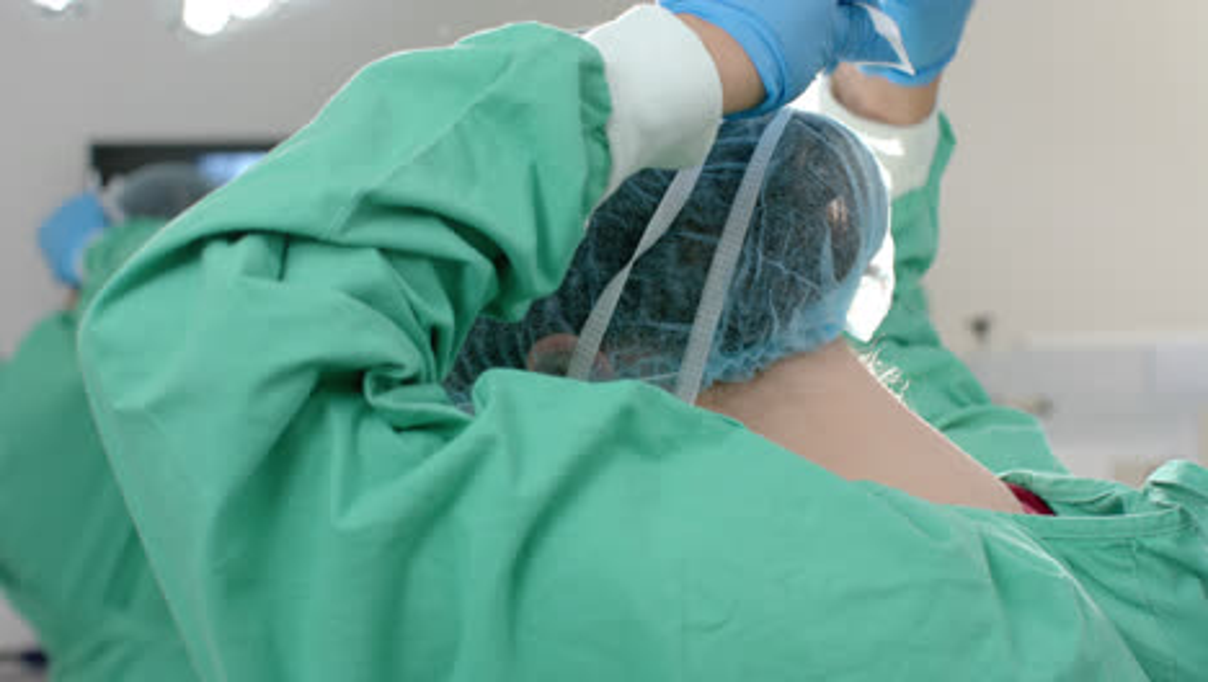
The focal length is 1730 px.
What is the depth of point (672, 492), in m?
0.859
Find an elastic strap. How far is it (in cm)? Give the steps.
Location: (726, 262)
Edge pixels: (682, 399), (783, 109)
Apparent size = √((783 − 682)² + (399 − 109)²) = 307 px
Actual size ≈ 17.8 cm
Distance = focal length × actual size / apparent size = 1730 × 17.8 / 307 = 100.3 cm
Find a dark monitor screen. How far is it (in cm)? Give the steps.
Location: (176, 153)
Edge pixels: (91, 158), (274, 145)
Apparent size = √((274 − 91)² + (158 − 145)²) = 183 px
Actual size ≈ 22.4 cm
Distance = focal length × actual size / apparent size = 1730 × 22.4 / 183 = 211.8 cm
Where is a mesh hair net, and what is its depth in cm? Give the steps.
Location: (674, 272)
Edge pixels: (447, 386), (881, 184)
Apparent size = √((881 − 447)² + (386 − 184)²) = 479 px
Actual size ≈ 28.3 cm
Distance = focal length × actual size / apparent size = 1730 × 28.3 / 479 = 102.2 cm
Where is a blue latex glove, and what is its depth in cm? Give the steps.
Location: (70, 236)
Edge pixels: (55, 277), (89, 195)
Apparent size = √((89 − 55)² + (277 − 195)²) = 89 px
Actual size ≈ 9.7 cm
Distance = focal length × actual size / apparent size = 1730 × 9.7 / 89 = 188.6 cm
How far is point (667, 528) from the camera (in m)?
0.847
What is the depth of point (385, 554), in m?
0.830
